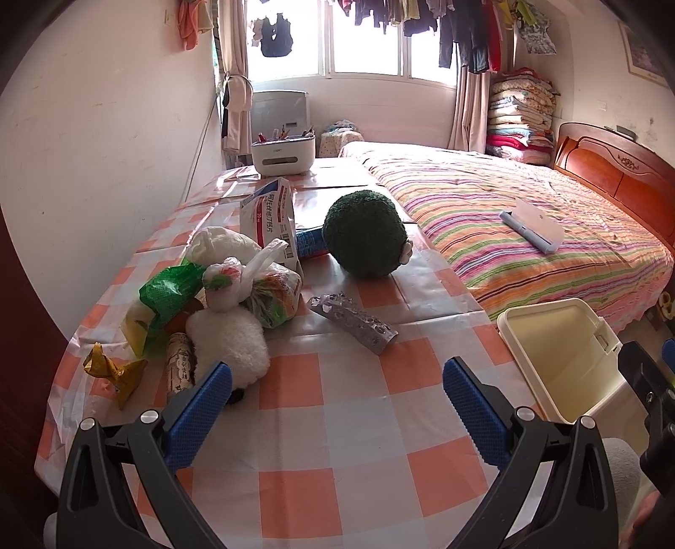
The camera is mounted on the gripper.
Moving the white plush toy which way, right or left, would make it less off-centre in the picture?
right
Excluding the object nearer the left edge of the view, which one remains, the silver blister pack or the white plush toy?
the silver blister pack
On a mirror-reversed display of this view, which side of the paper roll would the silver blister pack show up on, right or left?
left
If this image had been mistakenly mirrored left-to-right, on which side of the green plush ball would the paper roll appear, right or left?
right
